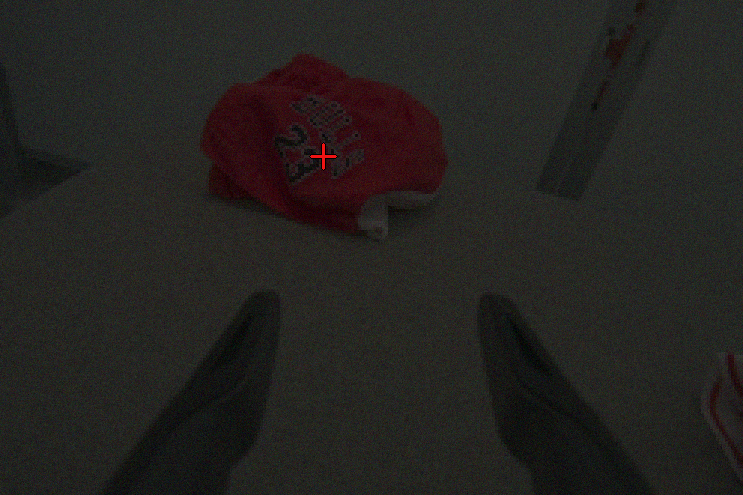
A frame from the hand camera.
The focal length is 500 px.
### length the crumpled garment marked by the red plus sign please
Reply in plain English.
17.2 cm, roughly.

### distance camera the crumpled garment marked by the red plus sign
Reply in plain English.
The camera is 34.6 cm from the crumpled garment marked by the red plus sign.

